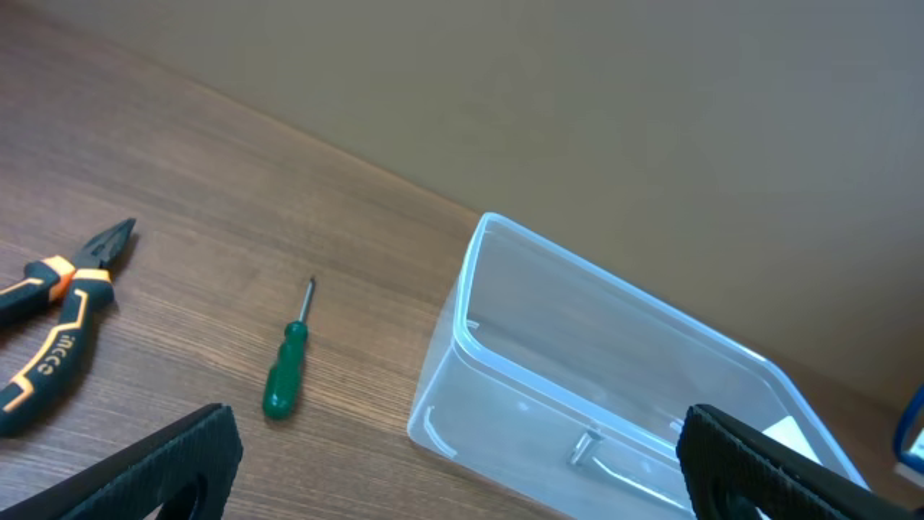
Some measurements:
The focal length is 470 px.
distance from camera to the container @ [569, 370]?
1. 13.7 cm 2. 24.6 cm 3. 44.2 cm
3
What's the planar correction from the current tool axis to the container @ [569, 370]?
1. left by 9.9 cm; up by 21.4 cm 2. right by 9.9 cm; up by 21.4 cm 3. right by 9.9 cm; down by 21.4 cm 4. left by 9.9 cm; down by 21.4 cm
3
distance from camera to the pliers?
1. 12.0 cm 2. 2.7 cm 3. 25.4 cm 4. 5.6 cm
3
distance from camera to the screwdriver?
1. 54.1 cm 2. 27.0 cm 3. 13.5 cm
2
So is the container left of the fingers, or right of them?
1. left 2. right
2
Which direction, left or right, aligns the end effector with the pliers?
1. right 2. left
2
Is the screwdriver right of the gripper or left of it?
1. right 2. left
2
